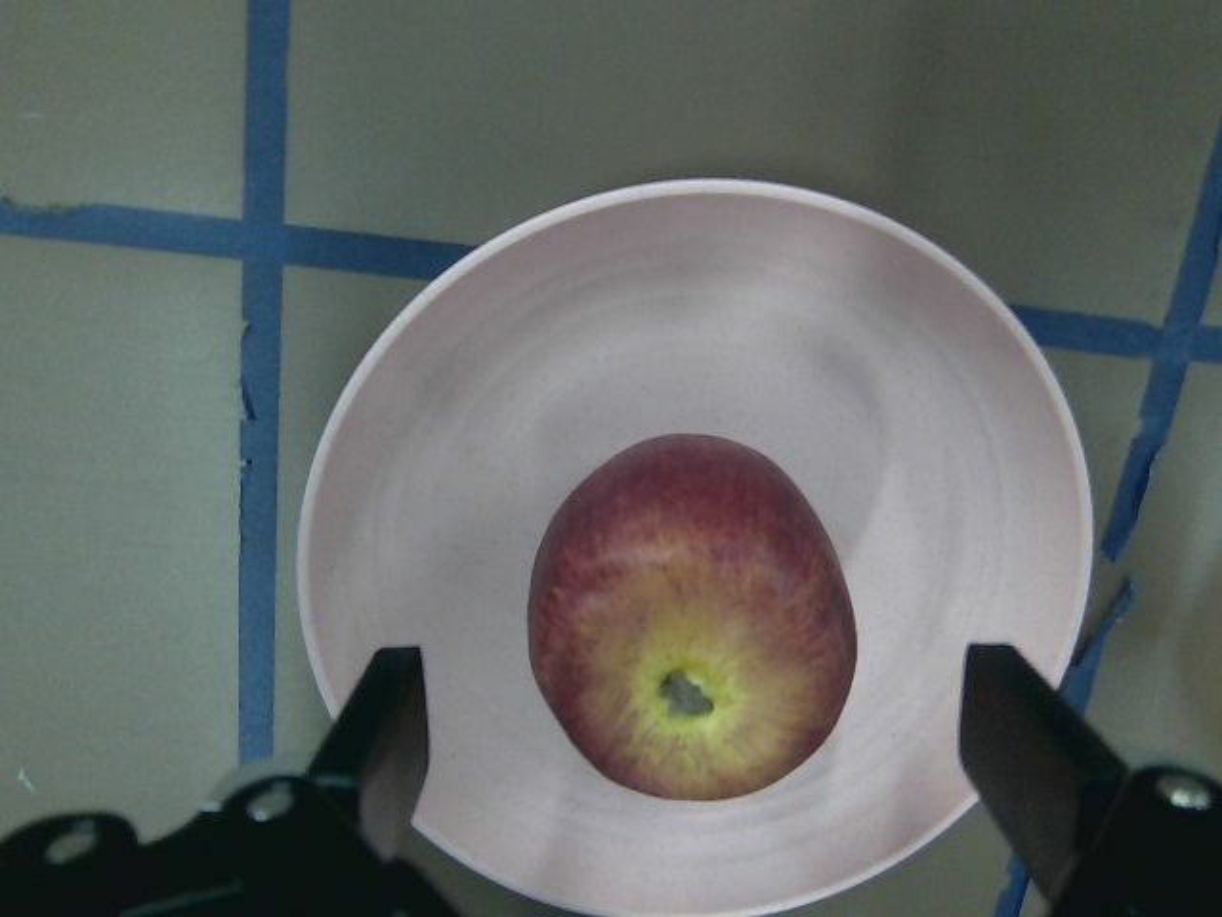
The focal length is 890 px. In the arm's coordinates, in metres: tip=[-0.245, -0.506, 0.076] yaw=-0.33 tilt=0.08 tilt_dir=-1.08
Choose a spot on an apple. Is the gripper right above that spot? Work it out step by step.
Apple: at (694, 631)
Spot straight below the gripper: (682, 633)
Error right in the picture ~ 0.002 m
Error up in the picture ~ 0.001 m
Picture right, in the arm's axes = (cos(yaw), sin(yaw)) = (cos(-0.33), sin(-0.33)) = (0.946, -0.324)
Picture up, in the arm's axes = (-sin(yaw), cos(yaw)) = (0.324, 0.946)
Move = error right * picture right + error up * picture up = 0.002 * (0.946, -0.324) + 0.001 * (0.324, 0.946) = (0.002, 0.000) m
New position = tip + move = (-0.245, -0.506) + (0.002, 0.000) = (-0.243, -0.506) m
Length of the move = sqrt(0.002**2 + 0.000**2) = 0.002 m
Lined up (within 0.02 m)? 0.002 < 0.02, so yes
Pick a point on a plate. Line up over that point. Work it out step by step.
Plate: at (778, 319)
Spot straight below the gripper: (682, 633)
Error right in the picture ~ 0.029 m
Error up in the picture ~ 0.053 m
Picture right, in the arm's axes = (cos(yaw), sin(yaw)) = (cos(-0.33), sin(-0.33)) = (0.946, -0.324)
Picture up, in the arm's axes = (-sin(yaw), cos(yaw)) = (0.324, 0.946)
Move = error right * picture right + error up * picture up = 0.029 * (0.946, -0.324) + 0.053 * (0.324, 0.946) = (0.045, 0.041) m
New position = tip + move = (-0.245, -0.506) + (0.045, 0.041) = (-0.200, -0.465) m
Length of the move = sqrt(0.045**2 + 0.041**2) = 0.061 m
Lined up before the move (within 0.02 m)? 0.061 >= 0.02, so no
